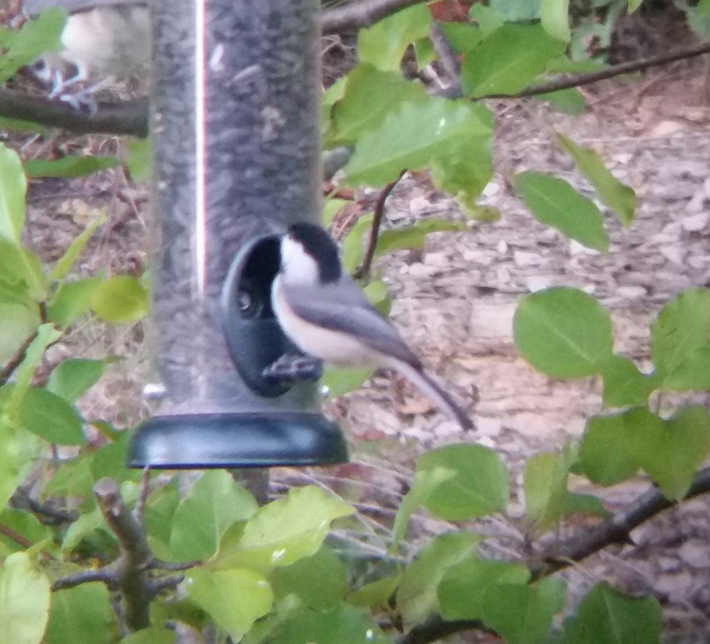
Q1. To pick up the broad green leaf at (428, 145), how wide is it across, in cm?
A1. ~3.9 cm

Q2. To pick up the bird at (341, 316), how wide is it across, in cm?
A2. ~4.4 cm

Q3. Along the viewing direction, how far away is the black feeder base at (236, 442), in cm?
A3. ~84.8 cm

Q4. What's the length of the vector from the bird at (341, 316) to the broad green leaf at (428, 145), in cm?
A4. ~18.7 cm

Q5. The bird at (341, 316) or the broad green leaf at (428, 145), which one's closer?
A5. the broad green leaf

